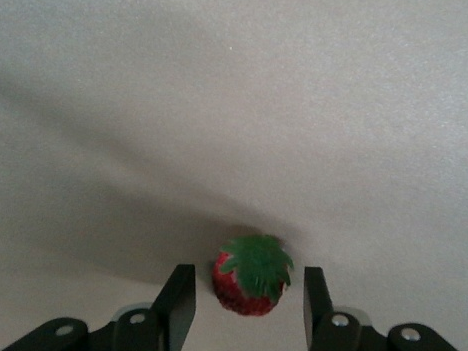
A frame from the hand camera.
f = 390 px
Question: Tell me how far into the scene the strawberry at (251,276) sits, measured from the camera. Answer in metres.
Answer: About 0.151 m

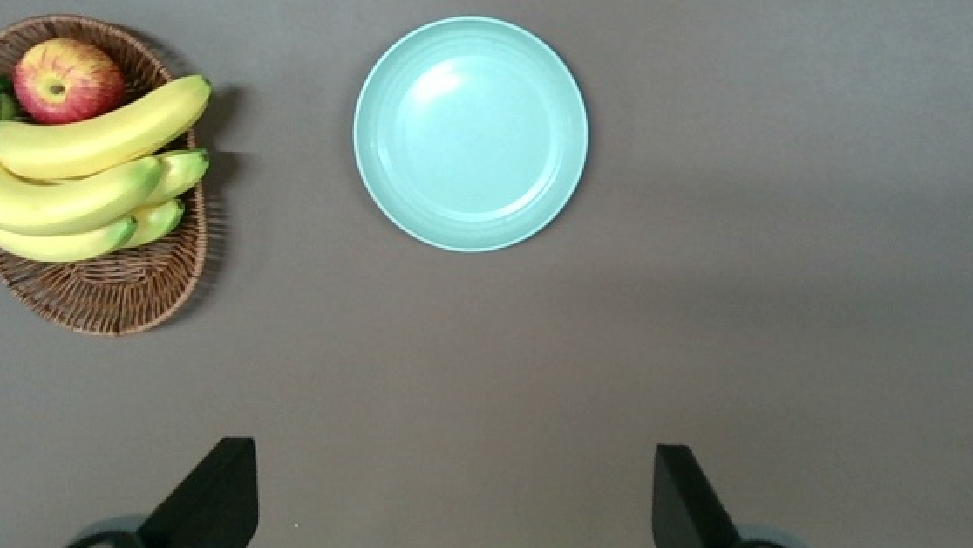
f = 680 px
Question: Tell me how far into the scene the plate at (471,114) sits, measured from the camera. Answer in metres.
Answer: About 0.586 m

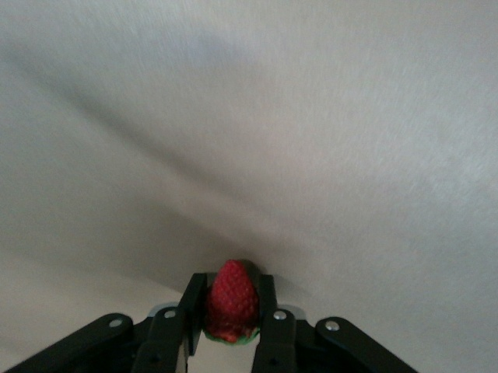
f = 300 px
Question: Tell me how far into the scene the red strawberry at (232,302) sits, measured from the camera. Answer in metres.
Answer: About 0.133 m

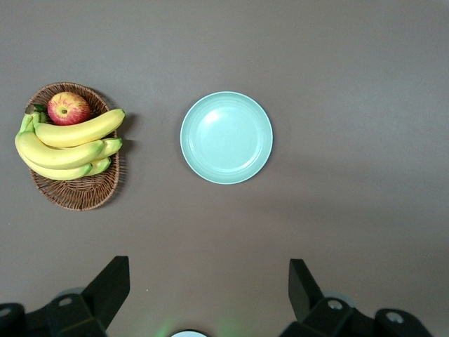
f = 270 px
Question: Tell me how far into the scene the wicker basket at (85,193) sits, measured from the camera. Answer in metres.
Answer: About 0.626 m

